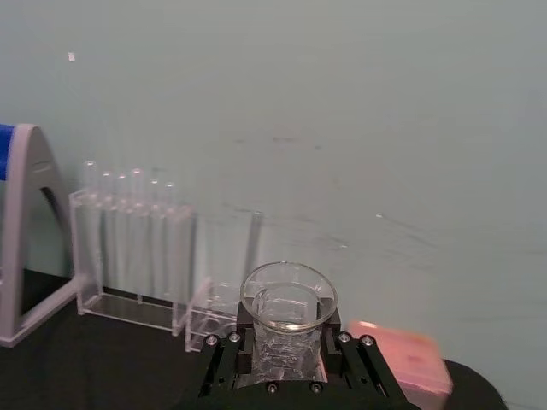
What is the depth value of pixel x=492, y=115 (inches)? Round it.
15 in.
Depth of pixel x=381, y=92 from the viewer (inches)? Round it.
16 in.
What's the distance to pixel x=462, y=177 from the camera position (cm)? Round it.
41 cm.
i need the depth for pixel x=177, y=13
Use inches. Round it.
16 in.
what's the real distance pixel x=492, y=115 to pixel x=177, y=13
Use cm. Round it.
40 cm.
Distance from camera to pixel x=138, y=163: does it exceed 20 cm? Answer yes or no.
Yes.
